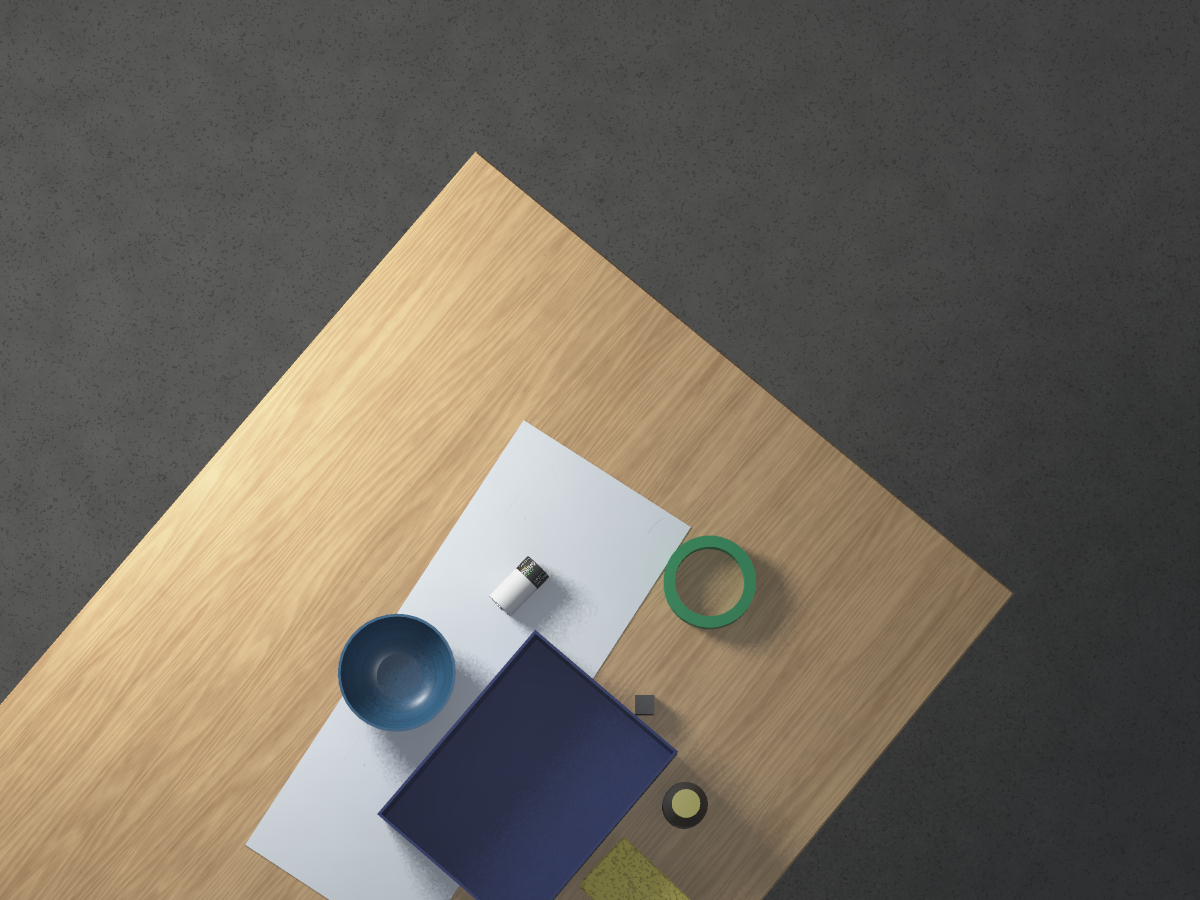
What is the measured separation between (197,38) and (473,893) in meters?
1.632

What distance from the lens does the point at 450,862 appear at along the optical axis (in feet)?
12.466

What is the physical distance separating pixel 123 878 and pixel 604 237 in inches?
55.33

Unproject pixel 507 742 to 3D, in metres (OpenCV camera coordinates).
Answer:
(-0.101, 0.318, 3.818)

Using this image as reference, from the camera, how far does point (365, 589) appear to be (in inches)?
151.38

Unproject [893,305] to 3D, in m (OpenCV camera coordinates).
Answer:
(0.406, -0.200, 4.849)

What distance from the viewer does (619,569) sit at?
12.620 feet

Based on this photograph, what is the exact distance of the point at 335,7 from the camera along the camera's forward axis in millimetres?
4908

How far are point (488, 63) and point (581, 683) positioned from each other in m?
1.340

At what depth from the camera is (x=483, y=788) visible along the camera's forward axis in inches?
150.03

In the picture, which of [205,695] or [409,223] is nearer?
[205,695]

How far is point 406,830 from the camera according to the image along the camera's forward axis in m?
3.805

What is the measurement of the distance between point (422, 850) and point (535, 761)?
0.170m

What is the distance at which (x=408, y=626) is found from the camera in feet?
12.507

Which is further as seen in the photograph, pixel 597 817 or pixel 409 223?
pixel 409 223

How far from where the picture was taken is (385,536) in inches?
151.69
